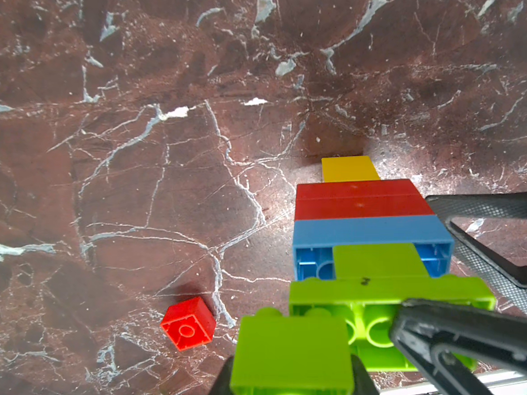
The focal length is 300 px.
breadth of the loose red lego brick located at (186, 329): 4.0 centimeters.
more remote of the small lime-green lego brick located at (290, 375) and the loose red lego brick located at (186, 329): The loose red lego brick.
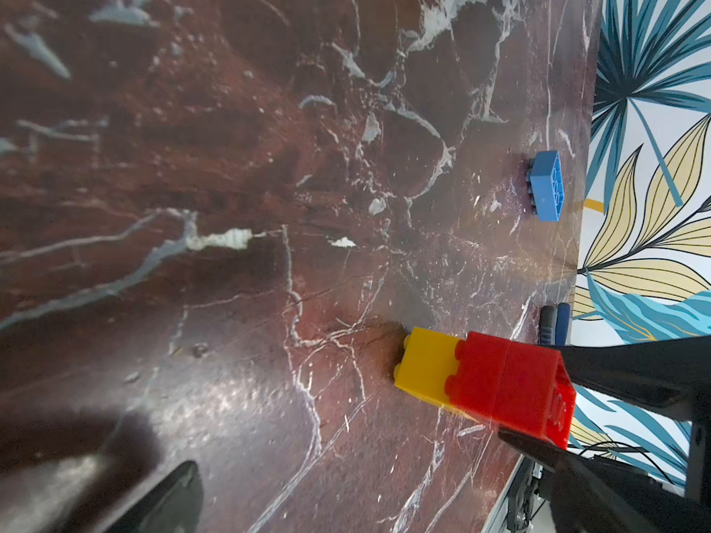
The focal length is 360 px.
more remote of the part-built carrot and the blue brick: The blue brick.
